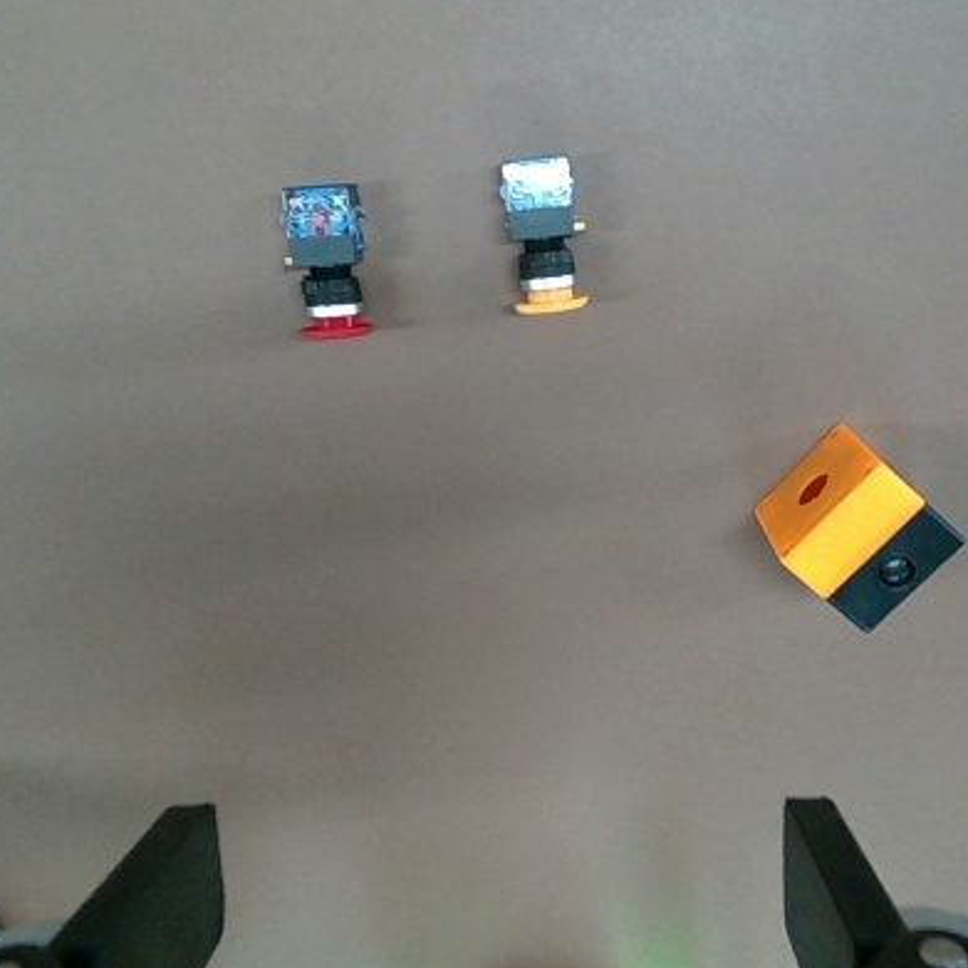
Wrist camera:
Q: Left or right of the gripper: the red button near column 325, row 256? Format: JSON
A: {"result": "left"}
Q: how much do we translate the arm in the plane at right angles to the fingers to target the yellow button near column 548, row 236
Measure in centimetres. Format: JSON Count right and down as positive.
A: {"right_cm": 0.5, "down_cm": -14.0}
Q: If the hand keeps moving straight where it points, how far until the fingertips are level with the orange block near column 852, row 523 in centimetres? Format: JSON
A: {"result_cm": 31.7}
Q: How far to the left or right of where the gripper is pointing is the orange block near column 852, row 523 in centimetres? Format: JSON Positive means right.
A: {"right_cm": 15.8}
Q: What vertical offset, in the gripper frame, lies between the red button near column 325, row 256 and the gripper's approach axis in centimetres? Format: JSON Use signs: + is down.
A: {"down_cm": -12.9}
